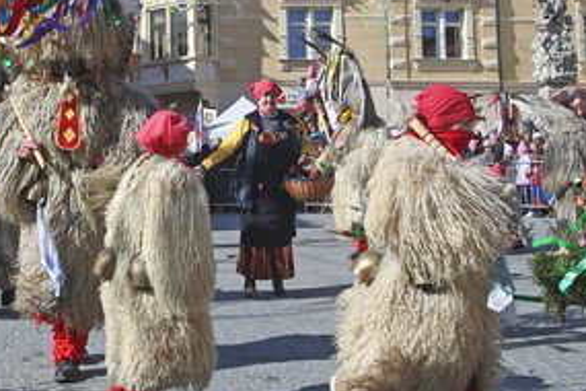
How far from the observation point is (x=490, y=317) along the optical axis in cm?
426

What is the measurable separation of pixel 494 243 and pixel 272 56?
26134 mm

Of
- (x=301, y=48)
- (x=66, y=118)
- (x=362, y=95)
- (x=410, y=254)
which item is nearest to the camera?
(x=410, y=254)

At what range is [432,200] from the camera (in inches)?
158

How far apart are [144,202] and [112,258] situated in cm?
37

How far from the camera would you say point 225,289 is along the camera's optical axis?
10.0 m

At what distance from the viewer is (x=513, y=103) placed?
1187 centimetres

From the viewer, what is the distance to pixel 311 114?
11.7m

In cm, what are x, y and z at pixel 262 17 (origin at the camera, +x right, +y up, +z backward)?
(-101, 577, -2937)

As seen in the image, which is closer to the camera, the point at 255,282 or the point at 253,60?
the point at 255,282

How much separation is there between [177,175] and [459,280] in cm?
138

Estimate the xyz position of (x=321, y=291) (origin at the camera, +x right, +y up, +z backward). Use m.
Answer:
(0.28, -0.99, -9.65)

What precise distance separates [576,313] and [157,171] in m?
5.12

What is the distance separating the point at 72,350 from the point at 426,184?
8.57 ft

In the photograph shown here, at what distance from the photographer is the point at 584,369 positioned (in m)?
6.09

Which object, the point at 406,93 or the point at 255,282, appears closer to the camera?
the point at 255,282

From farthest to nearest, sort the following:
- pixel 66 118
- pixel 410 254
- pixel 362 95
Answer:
pixel 362 95 > pixel 66 118 > pixel 410 254

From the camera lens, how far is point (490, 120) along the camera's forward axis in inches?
768

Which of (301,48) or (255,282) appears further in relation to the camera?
(301,48)

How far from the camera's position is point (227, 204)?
74.5ft

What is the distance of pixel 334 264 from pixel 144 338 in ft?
26.0

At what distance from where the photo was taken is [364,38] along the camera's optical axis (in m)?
29.4

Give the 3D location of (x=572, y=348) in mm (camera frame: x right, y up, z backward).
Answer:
(1945, -1066, -6763)
